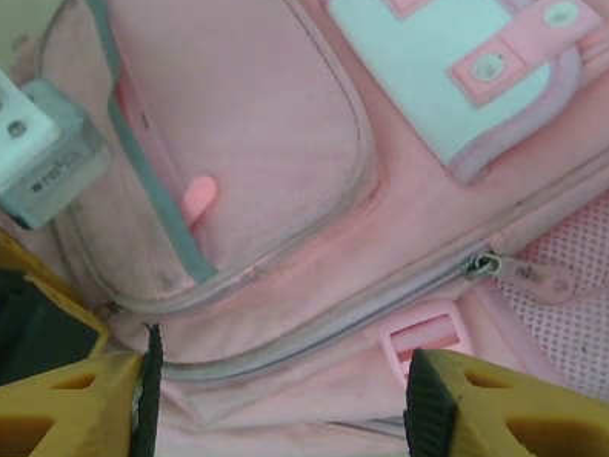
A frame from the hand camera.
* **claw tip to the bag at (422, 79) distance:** 0.184 m.
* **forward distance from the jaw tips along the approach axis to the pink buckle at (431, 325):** 0.116 m.
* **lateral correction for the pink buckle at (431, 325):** Right.
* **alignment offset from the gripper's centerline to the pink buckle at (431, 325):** 0.059 m to the right, 0.093 m down.
